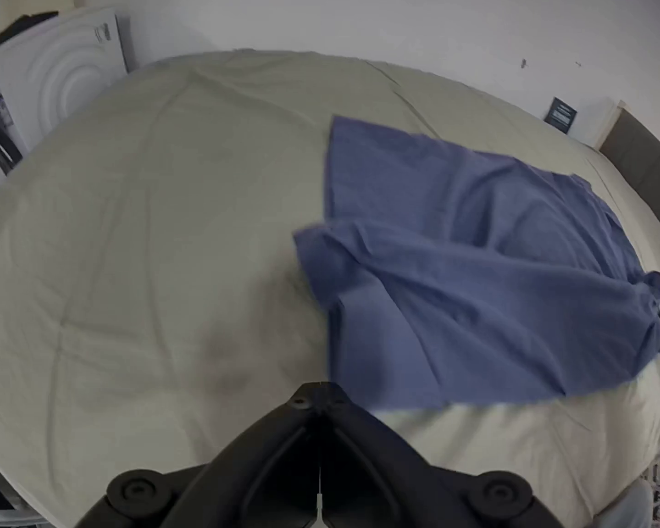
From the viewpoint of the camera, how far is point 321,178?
26.2 cm

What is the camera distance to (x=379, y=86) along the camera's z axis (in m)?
0.470

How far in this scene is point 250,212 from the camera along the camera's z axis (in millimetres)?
226

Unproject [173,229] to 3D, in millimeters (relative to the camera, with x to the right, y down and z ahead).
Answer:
(-141, -32, 207)

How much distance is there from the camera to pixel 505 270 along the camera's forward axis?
0.646 ft

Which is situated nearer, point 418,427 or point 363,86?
point 418,427

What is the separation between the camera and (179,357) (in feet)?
0.494

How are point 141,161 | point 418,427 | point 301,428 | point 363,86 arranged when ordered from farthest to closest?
point 363,86 > point 141,161 > point 418,427 > point 301,428

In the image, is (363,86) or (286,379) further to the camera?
(363,86)

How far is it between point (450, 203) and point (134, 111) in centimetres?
55.2

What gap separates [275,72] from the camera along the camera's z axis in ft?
1.534

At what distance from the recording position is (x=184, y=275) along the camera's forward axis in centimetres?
18.4

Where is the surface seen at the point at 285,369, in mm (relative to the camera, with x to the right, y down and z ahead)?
(-28, 68, 158)

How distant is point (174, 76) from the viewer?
0.456 m

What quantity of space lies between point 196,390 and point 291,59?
29.93 inches

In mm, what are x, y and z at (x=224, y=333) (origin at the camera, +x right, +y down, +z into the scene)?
(-72, 47, 165)

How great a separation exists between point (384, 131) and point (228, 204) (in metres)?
0.236

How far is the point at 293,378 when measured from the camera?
155 millimetres

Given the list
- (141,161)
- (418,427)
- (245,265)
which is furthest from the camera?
(141,161)

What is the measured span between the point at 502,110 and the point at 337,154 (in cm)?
67.0

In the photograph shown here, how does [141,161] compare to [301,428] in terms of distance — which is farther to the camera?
[141,161]

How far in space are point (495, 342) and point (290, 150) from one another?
28.4 centimetres

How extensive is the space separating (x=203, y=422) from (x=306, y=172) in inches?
9.62
